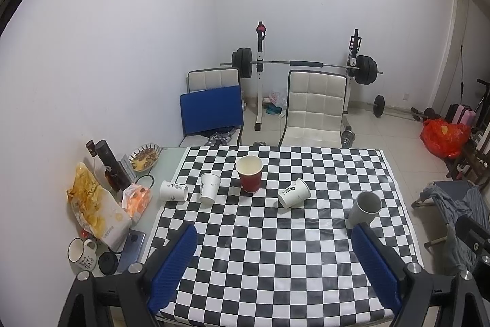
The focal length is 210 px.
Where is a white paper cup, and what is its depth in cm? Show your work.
Location: (294, 193)
Opposite edges: (280, 204), (307, 186)
Apparent size = √((307 - 280)² + (204 - 186)²) = 32 px
Actual size ≈ 9.8 cm
Distance = focal length · actual size / apparent size = 210 · 9.8 / 32 = 64.3 cm
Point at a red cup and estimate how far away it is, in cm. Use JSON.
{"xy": [250, 174], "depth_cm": 62.4}
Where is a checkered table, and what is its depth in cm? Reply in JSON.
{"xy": [272, 258], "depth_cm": 54.1}
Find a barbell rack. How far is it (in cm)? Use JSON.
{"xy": [302, 64], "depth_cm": 191.2}
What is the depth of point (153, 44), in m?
0.854
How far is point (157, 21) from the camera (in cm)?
81.6
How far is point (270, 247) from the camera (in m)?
0.565
